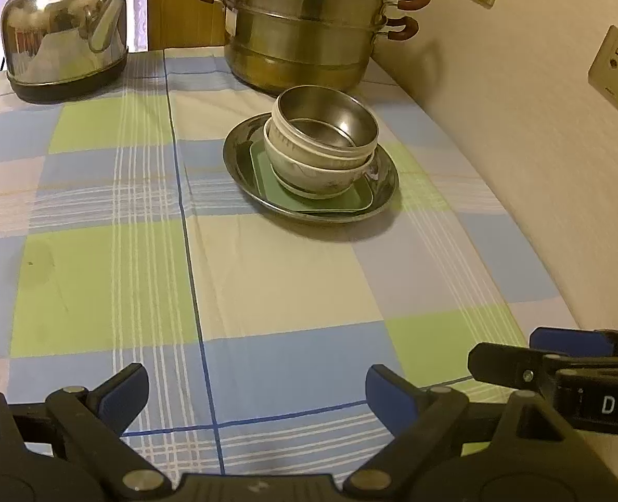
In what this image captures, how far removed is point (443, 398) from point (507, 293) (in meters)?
0.391

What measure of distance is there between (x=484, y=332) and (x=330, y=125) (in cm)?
28.8

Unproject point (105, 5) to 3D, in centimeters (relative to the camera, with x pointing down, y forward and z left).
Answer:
(-34.7, 39.9, 26.3)

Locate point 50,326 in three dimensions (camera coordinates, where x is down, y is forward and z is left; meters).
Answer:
(0.064, 0.279, 0.224)

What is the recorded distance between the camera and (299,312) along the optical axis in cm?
34.9

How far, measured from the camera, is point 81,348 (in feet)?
0.907

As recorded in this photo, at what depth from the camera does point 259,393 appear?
0.292 meters

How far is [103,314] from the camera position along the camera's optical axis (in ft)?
0.992

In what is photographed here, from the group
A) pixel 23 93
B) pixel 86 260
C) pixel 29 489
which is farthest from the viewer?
pixel 23 93

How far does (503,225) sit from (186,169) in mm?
436

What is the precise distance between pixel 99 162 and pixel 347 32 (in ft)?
1.299

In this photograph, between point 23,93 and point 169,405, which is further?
point 23,93

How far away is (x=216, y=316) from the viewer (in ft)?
1.079

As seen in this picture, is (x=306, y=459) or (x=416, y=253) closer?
(x=306, y=459)

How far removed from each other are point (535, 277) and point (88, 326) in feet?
1.729

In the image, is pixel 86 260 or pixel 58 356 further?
pixel 86 260

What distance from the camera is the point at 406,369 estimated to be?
0.335 m

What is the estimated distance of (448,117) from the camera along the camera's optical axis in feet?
2.116

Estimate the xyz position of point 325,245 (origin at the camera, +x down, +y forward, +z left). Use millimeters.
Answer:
(-6, 408, -18)

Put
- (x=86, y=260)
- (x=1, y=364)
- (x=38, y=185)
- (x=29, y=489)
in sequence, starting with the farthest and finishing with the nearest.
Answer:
(x=38, y=185) → (x=86, y=260) → (x=1, y=364) → (x=29, y=489)

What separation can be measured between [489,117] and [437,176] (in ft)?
0.492

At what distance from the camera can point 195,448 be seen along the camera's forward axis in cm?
25.2

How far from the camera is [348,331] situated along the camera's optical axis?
34.7cm
